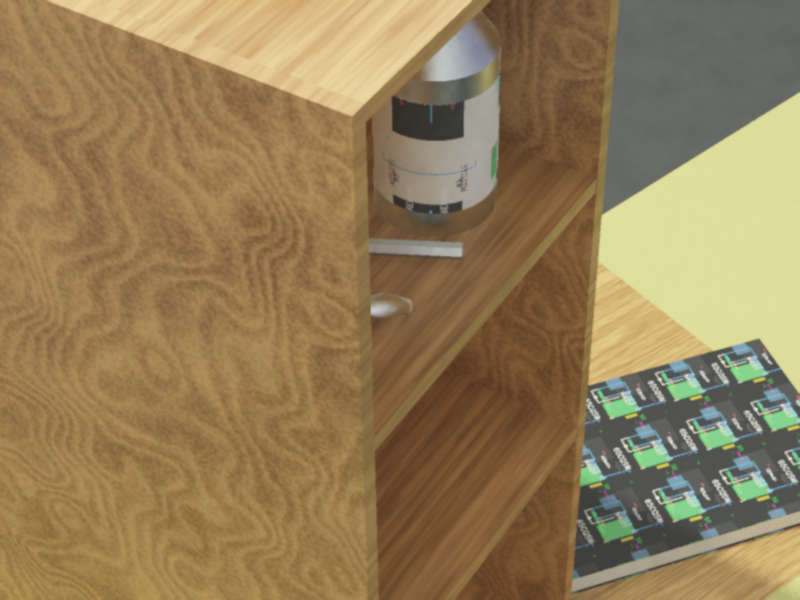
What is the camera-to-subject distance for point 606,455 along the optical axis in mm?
1352

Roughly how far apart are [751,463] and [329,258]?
0.632 metres

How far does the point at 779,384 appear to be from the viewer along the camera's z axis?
4.598 ft

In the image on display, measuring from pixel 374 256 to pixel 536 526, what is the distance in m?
0.314

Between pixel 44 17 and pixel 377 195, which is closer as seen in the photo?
pixel 44 17

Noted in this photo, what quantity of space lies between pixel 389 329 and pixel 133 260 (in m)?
0.129

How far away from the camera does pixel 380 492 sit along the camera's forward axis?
1.091m

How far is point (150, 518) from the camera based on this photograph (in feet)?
3.282

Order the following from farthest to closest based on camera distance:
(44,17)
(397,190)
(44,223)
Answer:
(397,190) → (44,223) → (44,17)

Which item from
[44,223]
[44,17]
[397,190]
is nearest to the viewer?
[44,17]

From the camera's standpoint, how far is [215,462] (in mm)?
933

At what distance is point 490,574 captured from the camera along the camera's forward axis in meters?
1.264

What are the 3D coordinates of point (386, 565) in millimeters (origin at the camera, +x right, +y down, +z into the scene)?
(-7, 145, 1053)

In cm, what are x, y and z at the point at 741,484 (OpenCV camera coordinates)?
(23.5, 12.7, 133.1)

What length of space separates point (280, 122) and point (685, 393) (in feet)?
2.299

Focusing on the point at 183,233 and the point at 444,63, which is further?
the point at 444,63

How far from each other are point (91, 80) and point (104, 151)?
0.037 metres

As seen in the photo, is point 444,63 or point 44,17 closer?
point 44,17

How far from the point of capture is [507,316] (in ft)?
3.614

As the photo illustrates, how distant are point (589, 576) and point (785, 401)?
0.711ft

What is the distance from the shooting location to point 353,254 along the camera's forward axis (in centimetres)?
78.1

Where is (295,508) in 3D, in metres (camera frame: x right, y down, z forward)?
(-0.050, 0.099, 0.919)

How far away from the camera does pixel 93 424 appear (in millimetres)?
975
